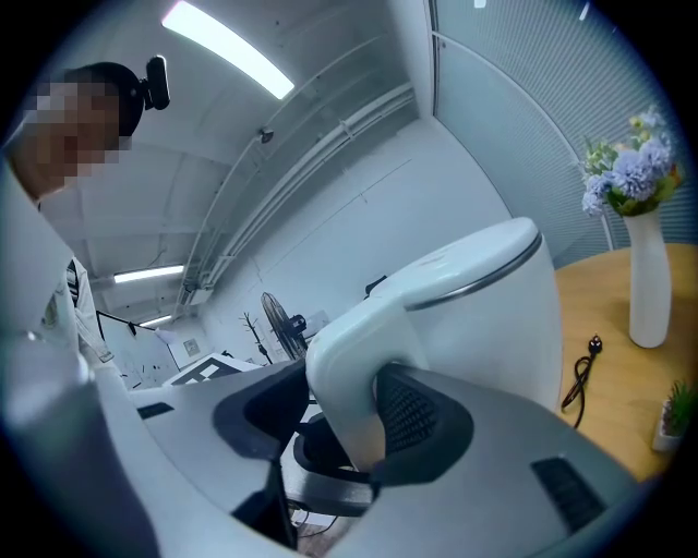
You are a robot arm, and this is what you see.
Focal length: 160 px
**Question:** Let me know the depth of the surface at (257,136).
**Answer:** Depth: 4.1 ft.

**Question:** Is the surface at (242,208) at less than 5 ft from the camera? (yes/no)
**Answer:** No.

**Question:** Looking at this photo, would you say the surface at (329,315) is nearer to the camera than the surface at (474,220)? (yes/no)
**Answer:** No.

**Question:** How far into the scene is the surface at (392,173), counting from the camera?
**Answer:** Around 6.3 ft.

